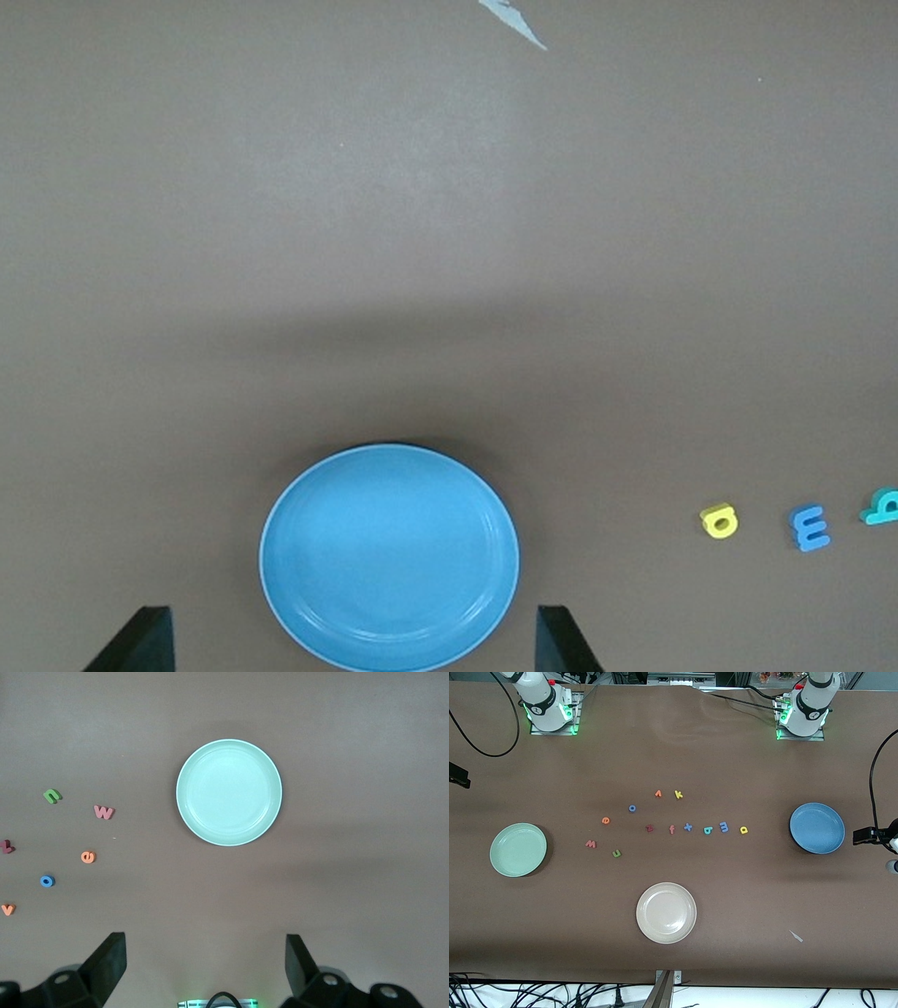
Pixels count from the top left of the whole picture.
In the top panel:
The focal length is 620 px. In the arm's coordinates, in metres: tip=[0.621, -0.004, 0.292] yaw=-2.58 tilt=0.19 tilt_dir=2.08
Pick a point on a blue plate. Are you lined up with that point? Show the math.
Blue plate: pixel (390, 558)
Going straight down, the gripper lands at: (384, 358)
Error right in the picture ~ 0.001 m
Error up in the picture ~ -0.159 m
Picture right, in the arm's axes = (cos(yaw), sin(yaw)) = (cos(-2.58), sin(-2.58)) = (-0.846, -0.533)
Picture up, in the arm's axes = (-sin(yaw), cos(yaw)) = (0.533, -0.846)
Move = error right * picture right + error up * picture up = 0.001 * (-0.846, -0.533) + (-0.159) * (0.533, -0.846) = (-0.086, 0.134) m
Target = tip + move = (0.621, -0.004) + (-0.086, 0.134) = (0.535, 0.130) m
Distance to move = sqrt((-0.086)**2 + 0.134**2) = 0.159 m
Lined up (within 0.02 m)? 0.159 >= 0.02, so no
